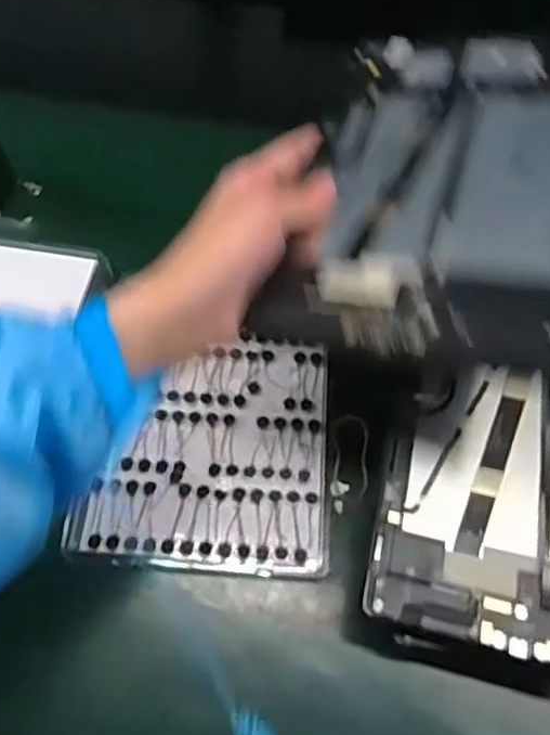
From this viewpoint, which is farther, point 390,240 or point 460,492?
point 460,492

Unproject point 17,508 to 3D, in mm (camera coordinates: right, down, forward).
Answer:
(-121, 66, 311)

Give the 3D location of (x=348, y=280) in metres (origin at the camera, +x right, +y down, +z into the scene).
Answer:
(0.036, -0.044, 0.318)

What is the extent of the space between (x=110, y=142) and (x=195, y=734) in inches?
30.68

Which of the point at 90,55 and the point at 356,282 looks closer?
the point at 356,282

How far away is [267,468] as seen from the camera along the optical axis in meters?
0.44

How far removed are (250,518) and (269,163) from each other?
0.23m

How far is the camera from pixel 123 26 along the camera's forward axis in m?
0.86

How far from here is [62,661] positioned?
15.71 inches

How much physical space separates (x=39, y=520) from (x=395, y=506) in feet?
0.60

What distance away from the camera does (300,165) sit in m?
0.36

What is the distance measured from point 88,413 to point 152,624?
0.572 feet

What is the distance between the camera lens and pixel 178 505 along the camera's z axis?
43.4cm

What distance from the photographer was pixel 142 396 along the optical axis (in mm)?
297

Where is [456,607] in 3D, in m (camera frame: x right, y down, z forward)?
(0.091, 0.119, 0.339)

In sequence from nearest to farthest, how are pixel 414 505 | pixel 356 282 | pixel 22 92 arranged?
pixel 356 282, pixel 414 505, pixel 22 92

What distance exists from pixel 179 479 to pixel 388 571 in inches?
6.20

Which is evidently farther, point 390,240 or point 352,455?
point 352,455

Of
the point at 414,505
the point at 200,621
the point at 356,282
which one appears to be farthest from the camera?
the point at 200,621

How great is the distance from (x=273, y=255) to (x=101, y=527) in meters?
0.22

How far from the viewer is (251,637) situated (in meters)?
0.41

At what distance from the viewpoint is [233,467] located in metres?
0.44

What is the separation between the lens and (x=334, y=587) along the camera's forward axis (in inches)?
16.59
